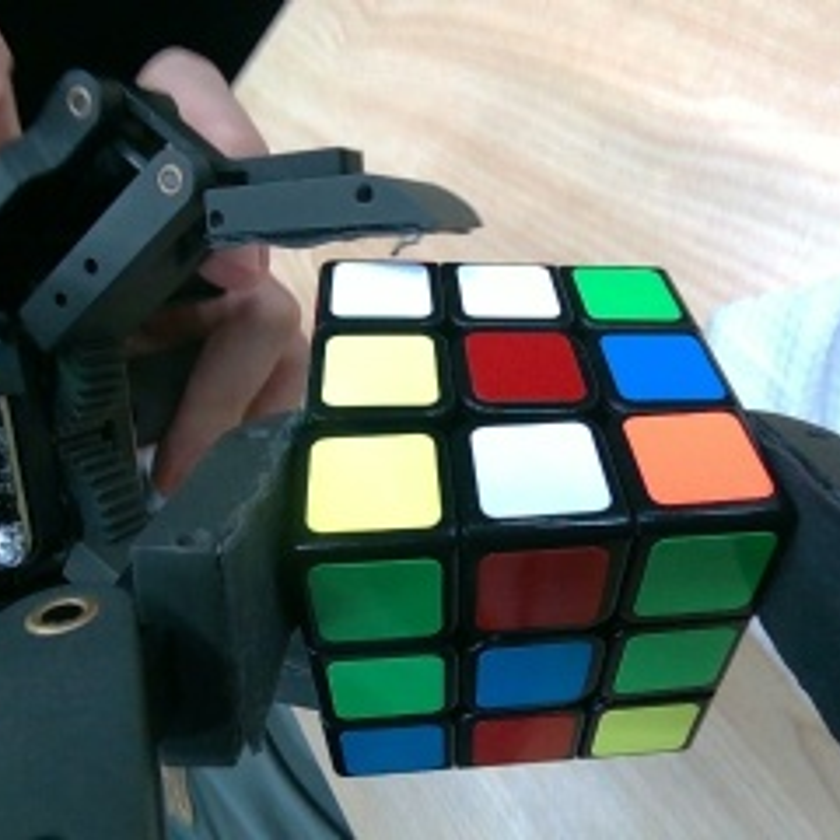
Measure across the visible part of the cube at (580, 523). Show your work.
True size ≈ 5.4 cm
Endpoints: (292, 516), (786, 528)
Size in pixels = sqrt((786 - 292)^2 + (528 - 516)^2) = 494 px
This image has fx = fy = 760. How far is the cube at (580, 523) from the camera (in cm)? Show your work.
Depth = focal length * true size / size in pixels = 760 * 5.4 / 494 = 8.3 cm
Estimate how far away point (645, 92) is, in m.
0.264
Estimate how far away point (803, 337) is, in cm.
19.4
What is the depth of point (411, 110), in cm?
34.6
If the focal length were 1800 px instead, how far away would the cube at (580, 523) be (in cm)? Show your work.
Depth = focal length * true size / size in pixels = 1800 * 5.4 / 494 = 19.7 cm
